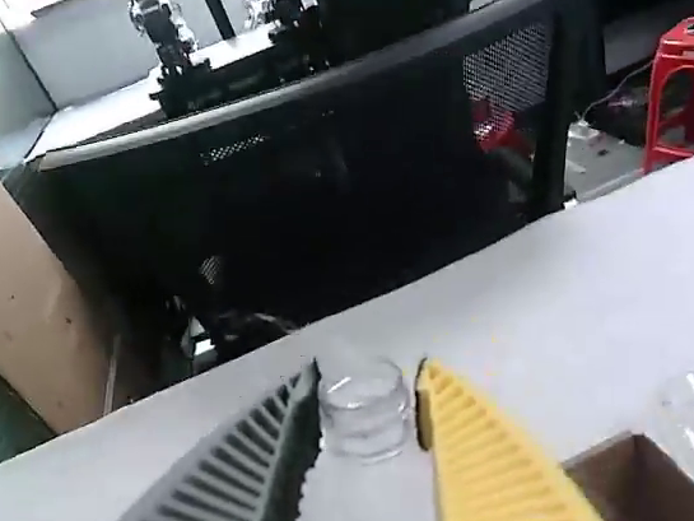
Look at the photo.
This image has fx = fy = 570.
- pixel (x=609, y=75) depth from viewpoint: 192 centimetres
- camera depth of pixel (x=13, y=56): 175 centimetres
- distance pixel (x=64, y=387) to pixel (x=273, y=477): 123 centimetres
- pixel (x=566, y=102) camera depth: 52 centimetres
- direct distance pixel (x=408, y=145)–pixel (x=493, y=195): 12 centimetres
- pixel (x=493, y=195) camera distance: 57 centimetres
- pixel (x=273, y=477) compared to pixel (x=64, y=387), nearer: pixel (x=273, y=477)
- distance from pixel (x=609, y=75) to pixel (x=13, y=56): 187 centimetres
